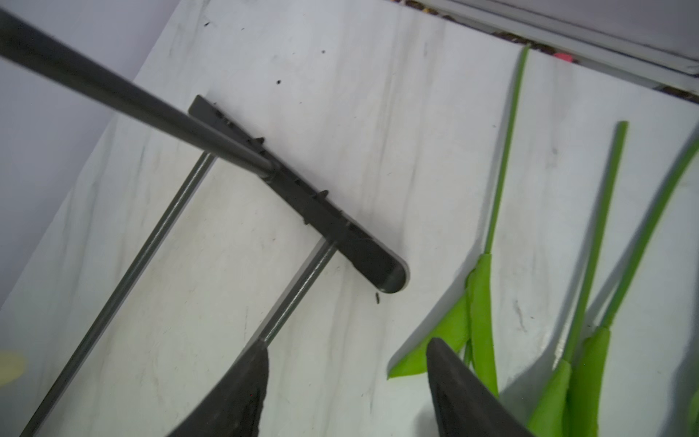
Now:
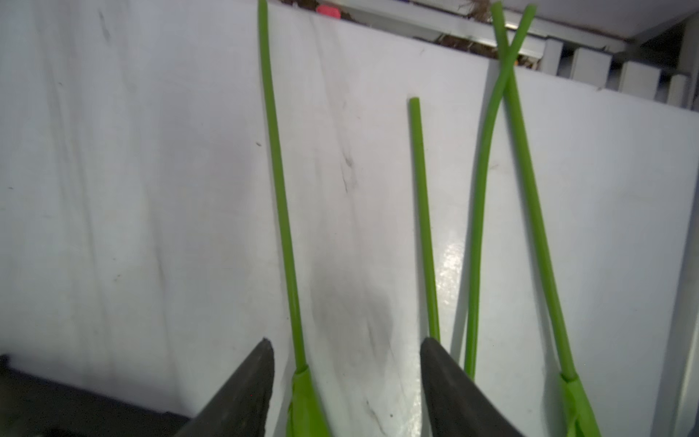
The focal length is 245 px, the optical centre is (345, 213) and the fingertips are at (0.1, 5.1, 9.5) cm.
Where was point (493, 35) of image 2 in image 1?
out of view
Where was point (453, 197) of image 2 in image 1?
[635, 195]
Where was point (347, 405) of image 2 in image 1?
[501, 296]
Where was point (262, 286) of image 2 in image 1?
[468, 205]
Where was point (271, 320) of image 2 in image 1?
[467, 226]
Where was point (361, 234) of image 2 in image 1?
[548, 197]
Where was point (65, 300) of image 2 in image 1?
[360, 176]
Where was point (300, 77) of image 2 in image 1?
[536, 95]
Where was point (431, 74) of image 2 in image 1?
[645, 109]
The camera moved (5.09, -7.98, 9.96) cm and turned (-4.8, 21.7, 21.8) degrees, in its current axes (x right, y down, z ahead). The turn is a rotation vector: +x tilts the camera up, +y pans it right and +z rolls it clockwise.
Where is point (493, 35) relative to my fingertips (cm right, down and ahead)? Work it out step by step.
Match in image 1: out of view, so can't triangulate
Depth by eye ≈ 13.3 cm
Right of the camera ≈ 8.1 cm
Down from the camera ≈ -9.0 cm
From the fingertips = (right, down, depth) − fingertips = (8.1, -9.0, 13.3) − (0.1, 5.1, 9.5) = (8.0, -14.1, 3.8) cm
Is that point where the fingertips would close? no
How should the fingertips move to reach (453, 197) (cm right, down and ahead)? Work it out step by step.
Match in image 1: (635, 195)
Lens distortion: small
With the camera's turn undone = (635, 195) rotated by (4.8, -21.7, -21.8) degrees = (459, 116)
Disparity in y = 116 − 197 = -81 px
Pixels from centre = 116 − 213 = -97 px
Depth = (focal length × move down − pixels from centre × move ahead) ÷ disparity = (245 × (-7.98) − (-97) × 9.96) ÷ (-81) = (-1955.1 − (-966.12)) ÷ (-81) = -988.98 ÷ (-81) = 12.2 cm
Right of the camera = (x − centre x) × depth ÷ focal length = (453 − 345) × 12.2 ÷ 245 = 5.4 cm
Down from the camera = (y − centre y) × depth ÷ focal length = (197 − 213) × 12.2 ÷ 245 = -0.8 cm
From the fingertips = (right, down, depth) − fingertips = (5.4, -0.8, 12.2) − (0.1, 5.1, 9.5) = (5.3, -5.9, 2.7) cm
Is that point where the fingertips would close? no
